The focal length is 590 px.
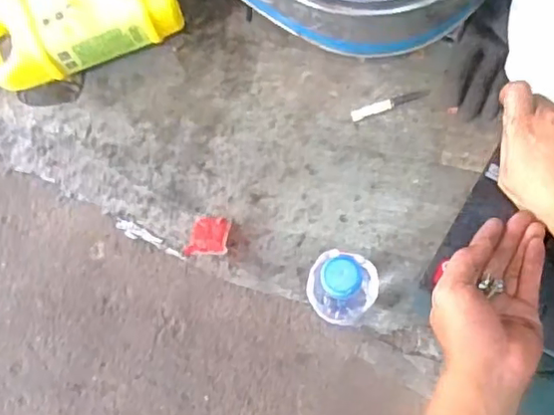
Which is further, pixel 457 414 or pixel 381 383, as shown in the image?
pixel 381 383

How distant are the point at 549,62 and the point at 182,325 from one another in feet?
1.56

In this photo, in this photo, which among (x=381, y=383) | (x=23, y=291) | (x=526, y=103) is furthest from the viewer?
(x=23, y=291)

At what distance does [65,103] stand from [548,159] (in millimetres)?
566

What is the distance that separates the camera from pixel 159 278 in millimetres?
700

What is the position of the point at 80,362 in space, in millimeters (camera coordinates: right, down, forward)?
(-223, 184, 690)

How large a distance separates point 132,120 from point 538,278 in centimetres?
51.2

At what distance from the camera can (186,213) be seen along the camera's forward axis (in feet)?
2.35

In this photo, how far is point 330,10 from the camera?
0.63 metres

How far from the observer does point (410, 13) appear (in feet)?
2.02

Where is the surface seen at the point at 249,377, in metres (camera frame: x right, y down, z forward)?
(-0.030, 0.196, 0.655)

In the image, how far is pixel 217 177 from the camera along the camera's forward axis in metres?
0.73

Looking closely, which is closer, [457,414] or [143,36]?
[457,414]

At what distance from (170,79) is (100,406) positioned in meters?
0.39

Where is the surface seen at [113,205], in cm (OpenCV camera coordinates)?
(-18.6, 0.6, 73.3)

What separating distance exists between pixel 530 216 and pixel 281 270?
1.018 ft

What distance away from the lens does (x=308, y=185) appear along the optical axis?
706 millimetres

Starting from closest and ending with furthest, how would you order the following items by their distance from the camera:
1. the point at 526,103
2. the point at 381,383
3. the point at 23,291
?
the point at 526,103, the point at 381,383, the point at 23,291

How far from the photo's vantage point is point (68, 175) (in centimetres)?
75.5

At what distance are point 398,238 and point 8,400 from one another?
487 mm

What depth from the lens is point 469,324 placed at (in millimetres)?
396

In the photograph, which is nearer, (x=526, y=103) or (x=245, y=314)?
(x=526, y=103)

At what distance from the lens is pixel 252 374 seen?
0.66 metres
